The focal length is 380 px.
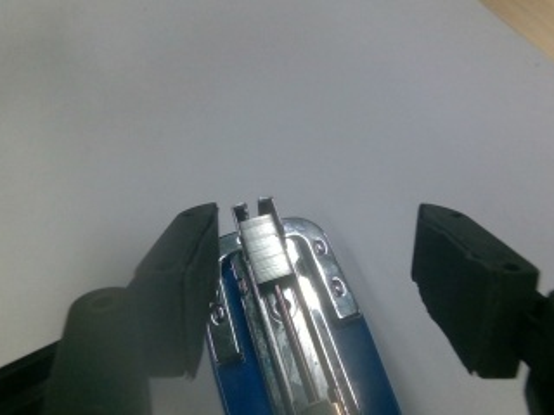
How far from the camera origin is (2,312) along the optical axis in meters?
0.154

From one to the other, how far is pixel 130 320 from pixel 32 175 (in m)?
0.168

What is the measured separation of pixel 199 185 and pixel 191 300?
11.4cm

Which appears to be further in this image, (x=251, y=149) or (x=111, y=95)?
(x=111, y=95)

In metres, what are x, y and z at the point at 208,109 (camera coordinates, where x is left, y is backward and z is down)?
(0.039, -0.213, -0.055)

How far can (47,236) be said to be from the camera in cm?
17.2

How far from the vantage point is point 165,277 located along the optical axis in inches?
2.75

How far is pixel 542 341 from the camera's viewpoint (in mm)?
63

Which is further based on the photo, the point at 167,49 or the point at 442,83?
the point at 167,49

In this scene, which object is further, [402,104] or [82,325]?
[402,104]

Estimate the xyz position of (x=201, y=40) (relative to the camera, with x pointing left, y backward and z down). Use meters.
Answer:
(0.050, -0.249, -0.111)

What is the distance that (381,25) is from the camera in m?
0.252

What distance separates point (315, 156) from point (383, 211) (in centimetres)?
4.5

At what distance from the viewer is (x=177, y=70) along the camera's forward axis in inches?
9.21

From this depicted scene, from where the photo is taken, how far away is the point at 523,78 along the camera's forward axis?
0.217 meters

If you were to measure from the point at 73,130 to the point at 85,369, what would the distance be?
189 mm

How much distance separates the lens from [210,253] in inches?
3.51

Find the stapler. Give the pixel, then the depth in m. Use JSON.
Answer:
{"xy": [289, 293], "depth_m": 0.121}
